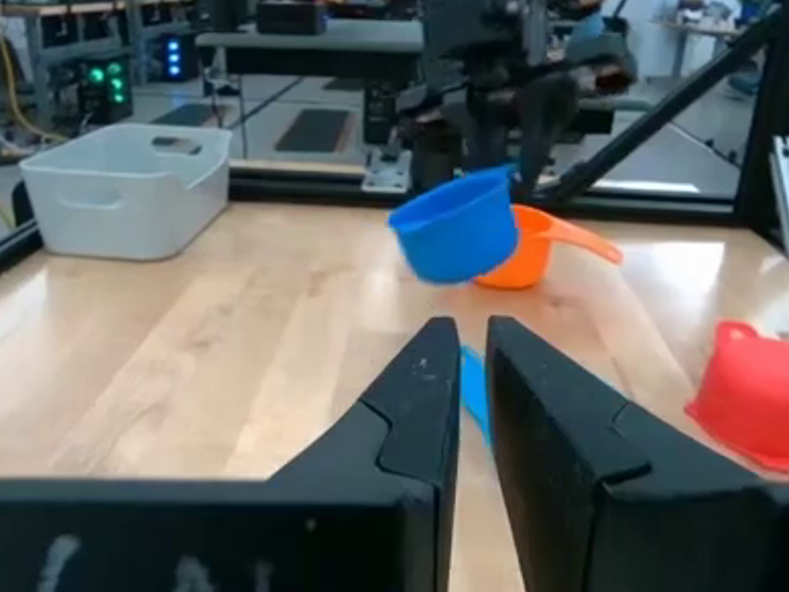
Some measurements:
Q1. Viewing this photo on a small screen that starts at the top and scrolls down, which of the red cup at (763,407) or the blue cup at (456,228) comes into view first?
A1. the blue cup

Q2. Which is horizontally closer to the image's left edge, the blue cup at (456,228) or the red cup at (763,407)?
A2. the blue cup

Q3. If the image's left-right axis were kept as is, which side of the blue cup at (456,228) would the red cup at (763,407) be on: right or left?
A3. right

